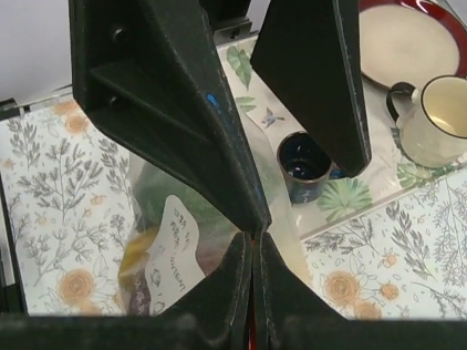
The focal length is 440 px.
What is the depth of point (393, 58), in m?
0.637
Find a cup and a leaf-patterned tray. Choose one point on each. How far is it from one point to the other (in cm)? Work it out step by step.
Cup: at (450, 114), depth ~ 53.9 cm
Leaf-patterned tray: at (392, 175), depth ~ 56.0 cm
Offset across the image ~ 10.1 cm
Depth offset = 56.0 - 53.9 = 2.1 cm
Straight-line distance = sqrt(offset across the image**2 + depth offset**2) = sqrt(10.1**2 + 2.1**2) = 10.3 cm
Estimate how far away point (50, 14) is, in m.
0.549
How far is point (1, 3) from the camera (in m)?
0.512
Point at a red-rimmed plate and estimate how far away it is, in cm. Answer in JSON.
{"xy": [414, 42], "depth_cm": 65.2}
